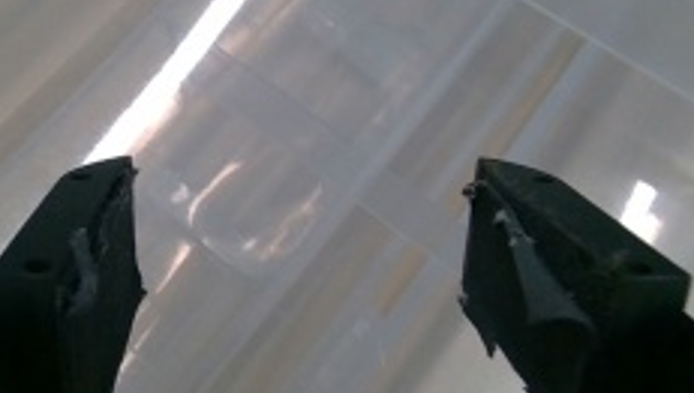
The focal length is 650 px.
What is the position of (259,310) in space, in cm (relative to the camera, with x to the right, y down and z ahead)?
(-3.7, 4.7, 26.8)

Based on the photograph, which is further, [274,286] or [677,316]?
[274,286]

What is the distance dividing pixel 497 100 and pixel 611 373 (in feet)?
0.822

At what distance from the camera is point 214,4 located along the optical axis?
1.028 ft

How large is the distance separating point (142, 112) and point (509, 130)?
6.61 inches

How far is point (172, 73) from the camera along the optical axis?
0.978 feet

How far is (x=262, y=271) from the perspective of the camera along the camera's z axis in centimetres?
27.3

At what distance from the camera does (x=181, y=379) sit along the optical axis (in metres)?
0.254

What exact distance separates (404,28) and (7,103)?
0.631 feet

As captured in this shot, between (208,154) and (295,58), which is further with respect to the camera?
(295,58)

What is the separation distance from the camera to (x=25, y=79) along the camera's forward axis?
0.287 m

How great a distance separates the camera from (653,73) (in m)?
0.330

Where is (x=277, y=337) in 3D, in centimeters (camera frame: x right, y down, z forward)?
(-2.9, 5.7, 26.5)

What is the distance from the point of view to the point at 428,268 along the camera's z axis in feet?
0.931

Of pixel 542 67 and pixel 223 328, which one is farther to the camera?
pixel 542 67

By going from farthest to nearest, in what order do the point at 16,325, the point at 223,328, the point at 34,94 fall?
the point at 34,94 > the point at 223,328 > the point at 16,325

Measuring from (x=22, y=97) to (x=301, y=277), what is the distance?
0.506 ft

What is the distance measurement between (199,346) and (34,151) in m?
0.116

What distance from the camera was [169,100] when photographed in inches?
11.54

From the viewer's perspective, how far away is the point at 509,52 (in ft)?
1.064

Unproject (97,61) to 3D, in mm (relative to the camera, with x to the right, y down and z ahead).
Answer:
(-119, -65, 295)

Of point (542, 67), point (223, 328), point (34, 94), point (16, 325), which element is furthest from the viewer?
point (542, 67)

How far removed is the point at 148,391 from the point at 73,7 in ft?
0.615
